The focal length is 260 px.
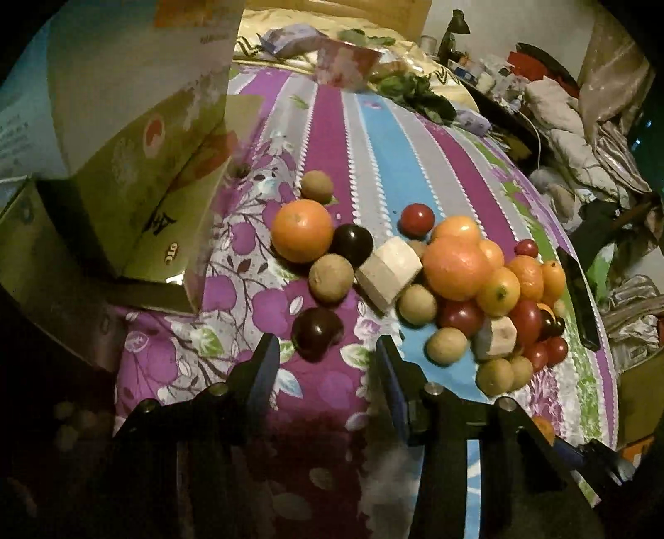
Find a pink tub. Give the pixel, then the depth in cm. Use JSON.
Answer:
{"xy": [347, 66], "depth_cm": 34.2}

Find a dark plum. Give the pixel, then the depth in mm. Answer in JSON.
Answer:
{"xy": [318, 332], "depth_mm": 117}

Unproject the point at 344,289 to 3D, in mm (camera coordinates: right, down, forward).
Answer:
(7, 7, 135)

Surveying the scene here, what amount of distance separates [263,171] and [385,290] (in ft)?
0.370

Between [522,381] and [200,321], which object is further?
[522,381]

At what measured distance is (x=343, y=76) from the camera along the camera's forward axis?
0.360 meters

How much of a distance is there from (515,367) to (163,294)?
20.9cm

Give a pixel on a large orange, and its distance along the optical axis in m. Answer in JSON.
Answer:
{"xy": [302, 230], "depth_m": 0.128}

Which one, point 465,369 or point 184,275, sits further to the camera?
point 465,369

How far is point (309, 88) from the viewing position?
1.144 ft

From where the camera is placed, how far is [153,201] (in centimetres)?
9.8

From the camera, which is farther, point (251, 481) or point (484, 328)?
point (484, 328)

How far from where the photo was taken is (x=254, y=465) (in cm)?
8.7

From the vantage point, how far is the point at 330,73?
36.0 cm

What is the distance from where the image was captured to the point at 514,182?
34.1 centimetres

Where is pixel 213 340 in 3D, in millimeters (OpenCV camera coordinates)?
(-53, 29, 105)

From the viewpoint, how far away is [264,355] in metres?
0.096

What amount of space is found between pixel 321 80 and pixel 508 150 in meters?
1.076

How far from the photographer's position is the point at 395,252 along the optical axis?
136mm

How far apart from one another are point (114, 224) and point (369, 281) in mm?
126
